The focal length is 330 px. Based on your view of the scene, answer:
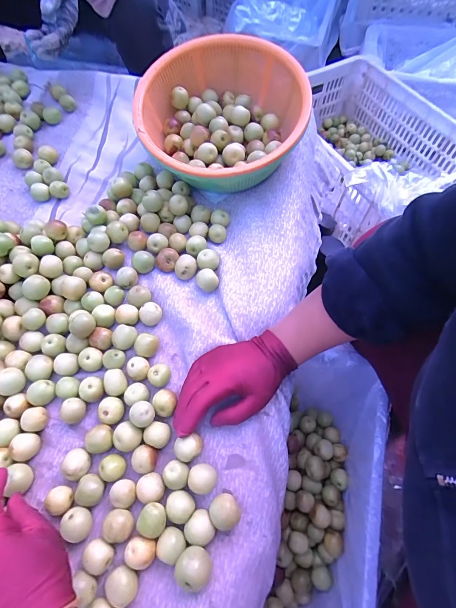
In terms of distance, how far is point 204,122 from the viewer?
558 millimetres

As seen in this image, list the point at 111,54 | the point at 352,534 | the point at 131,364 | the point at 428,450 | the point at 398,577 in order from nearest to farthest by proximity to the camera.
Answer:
the point at 428,450 → the point at 131,364 → the point at 352,534 → the point at 398,577 → the point at 111,54

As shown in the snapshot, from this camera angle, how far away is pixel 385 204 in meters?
0.628

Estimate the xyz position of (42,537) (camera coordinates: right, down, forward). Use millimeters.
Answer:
(-148, 187, 268)

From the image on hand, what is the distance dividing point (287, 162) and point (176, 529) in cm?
54.3

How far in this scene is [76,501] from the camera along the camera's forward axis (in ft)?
1.150

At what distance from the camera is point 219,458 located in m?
0.373

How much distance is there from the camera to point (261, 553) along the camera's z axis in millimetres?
342

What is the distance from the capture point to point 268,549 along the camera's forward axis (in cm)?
34.6

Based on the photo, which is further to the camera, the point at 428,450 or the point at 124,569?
the point at 124,569

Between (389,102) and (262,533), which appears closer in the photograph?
(262,533)

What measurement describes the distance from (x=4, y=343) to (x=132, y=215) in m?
0.248

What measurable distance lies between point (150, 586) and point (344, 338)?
12.38 inches

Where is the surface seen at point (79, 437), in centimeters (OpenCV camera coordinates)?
(-17.5, 15.7, 39.3)

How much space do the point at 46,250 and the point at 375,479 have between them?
55.8cm

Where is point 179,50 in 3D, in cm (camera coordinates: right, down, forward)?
(-7.8, -41.1, 54.1)

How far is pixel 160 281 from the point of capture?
474 mm

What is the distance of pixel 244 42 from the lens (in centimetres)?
54.2

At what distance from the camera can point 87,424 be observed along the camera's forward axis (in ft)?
1.322

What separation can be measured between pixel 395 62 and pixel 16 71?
1368 millimetres

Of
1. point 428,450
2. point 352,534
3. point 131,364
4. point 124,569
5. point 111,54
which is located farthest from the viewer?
point 111,54

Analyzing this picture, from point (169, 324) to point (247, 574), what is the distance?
0.937ft
